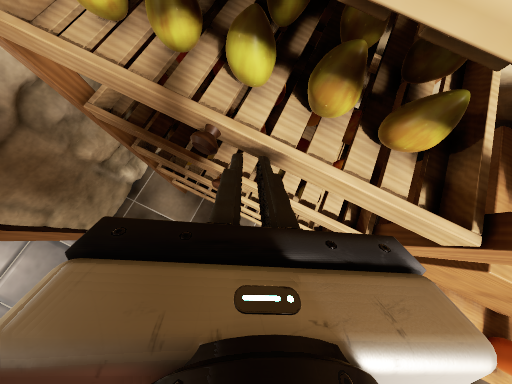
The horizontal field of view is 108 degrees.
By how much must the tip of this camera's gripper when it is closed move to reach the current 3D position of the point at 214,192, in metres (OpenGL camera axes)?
(-0.149, -0.032, -0.487)

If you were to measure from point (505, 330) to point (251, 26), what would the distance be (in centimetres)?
106.1

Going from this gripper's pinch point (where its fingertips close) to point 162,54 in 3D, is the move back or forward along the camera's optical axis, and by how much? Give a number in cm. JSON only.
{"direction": "forward", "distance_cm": 3.9}

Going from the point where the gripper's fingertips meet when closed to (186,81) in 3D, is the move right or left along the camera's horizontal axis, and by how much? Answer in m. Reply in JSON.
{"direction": "left", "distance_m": 0.083}

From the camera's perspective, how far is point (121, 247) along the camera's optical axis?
6.3 centimetres

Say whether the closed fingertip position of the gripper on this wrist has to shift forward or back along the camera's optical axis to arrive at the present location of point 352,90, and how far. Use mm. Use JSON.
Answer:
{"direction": "back", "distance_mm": 21}

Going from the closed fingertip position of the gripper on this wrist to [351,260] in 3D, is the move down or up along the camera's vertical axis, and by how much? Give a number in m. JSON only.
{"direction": "down", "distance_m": 0.056}

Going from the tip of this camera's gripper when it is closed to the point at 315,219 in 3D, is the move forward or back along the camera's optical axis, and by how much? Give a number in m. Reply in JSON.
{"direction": "forward", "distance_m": 0.144}

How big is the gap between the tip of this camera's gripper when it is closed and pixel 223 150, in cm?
20.5

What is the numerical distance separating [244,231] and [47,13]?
0.405m

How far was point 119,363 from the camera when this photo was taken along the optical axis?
39 mm

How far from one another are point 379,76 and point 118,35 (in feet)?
1.202

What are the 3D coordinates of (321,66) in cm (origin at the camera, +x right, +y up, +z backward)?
(6.6, 12.7, -18.7)

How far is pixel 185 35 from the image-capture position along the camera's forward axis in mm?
212

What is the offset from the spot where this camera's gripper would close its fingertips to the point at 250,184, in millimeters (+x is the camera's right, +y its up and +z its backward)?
(-3, -16, -135)

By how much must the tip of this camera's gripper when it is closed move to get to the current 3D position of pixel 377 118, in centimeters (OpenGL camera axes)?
(17.2, 7.0, -4.6)

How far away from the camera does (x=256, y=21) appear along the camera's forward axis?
171 millimetres

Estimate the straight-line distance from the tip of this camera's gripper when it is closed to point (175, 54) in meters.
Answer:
0.191

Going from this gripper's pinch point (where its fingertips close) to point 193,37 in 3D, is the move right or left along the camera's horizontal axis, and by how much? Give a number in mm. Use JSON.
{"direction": "left", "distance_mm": 67}

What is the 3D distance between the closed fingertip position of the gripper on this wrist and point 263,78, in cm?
10.1
